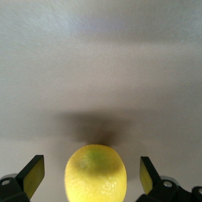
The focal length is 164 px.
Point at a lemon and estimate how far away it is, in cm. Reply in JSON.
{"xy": [95, 174], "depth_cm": 13.7}
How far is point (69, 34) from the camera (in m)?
0.141
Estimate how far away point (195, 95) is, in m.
0.155
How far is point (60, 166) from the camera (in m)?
0.212
